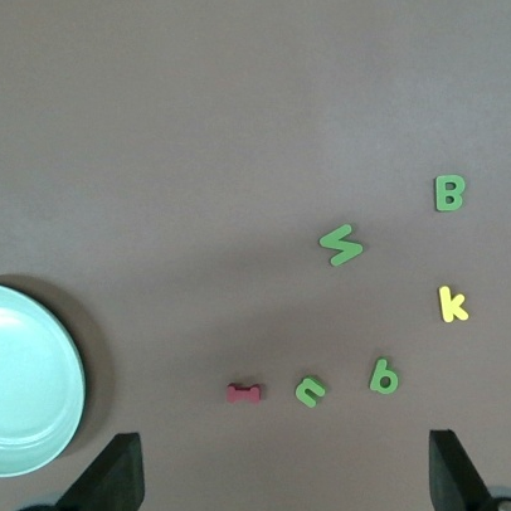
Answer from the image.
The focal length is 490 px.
For alignment with the red letter located at (x=244, y=394), the direction of travel is left.
Moving straight along its axis, the tool tip reaches the level of the red letter located at (x=244, y=394) after 0.296 meters.
